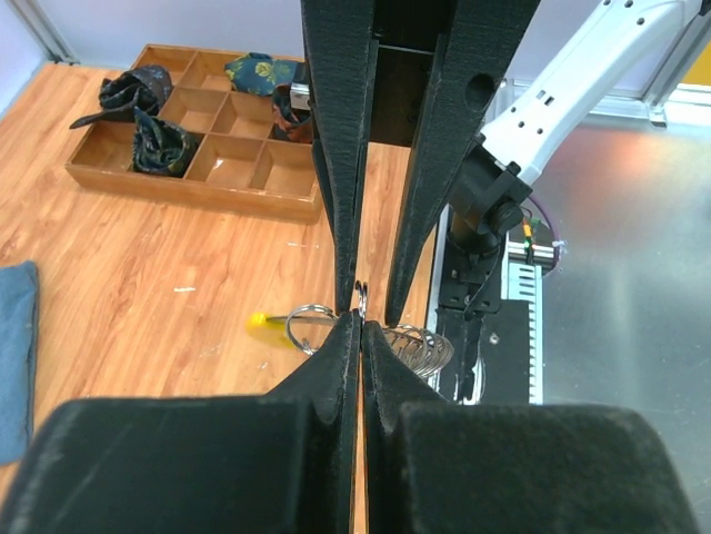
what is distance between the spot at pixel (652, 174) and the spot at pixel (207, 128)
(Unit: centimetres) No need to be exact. It comes to 65 centimetres.
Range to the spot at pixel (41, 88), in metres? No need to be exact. The spot at pixel (41, 88) sits about 0.72 metres away.
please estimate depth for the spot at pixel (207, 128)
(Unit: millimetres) Looks like 654 millimetres.
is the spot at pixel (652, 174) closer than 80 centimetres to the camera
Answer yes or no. yes
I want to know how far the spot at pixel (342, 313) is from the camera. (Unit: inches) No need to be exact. 6 inches, roughly.
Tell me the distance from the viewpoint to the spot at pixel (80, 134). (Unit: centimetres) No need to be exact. Around 67 centimetres.
